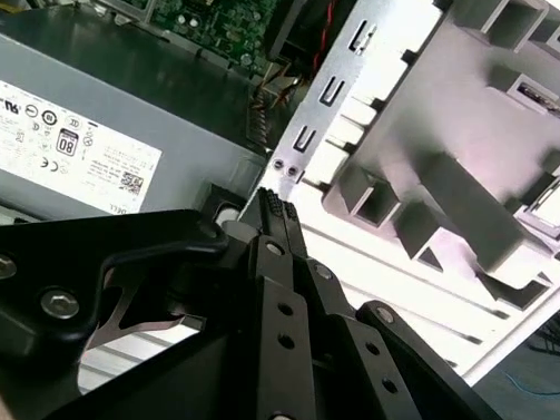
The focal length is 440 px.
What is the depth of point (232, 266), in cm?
11.3
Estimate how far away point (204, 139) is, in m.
0.20
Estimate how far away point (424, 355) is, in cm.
10.6
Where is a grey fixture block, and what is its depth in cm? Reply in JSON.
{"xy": [511, 254], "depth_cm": 24.2}
